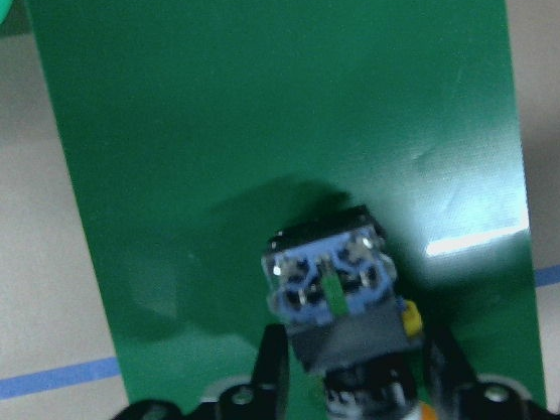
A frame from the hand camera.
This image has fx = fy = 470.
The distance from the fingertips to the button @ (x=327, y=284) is 4.3 cm.
